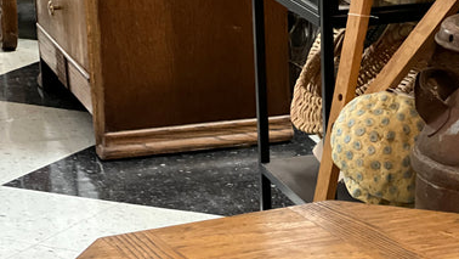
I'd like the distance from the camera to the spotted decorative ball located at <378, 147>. 108.3 inches
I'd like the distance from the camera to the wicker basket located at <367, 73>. 121.0 inches
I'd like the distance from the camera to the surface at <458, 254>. 91.0 inches
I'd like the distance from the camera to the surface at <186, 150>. 159.7 inches
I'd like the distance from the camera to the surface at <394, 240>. 93.0 inches
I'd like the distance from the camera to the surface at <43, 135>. 164.8 inches
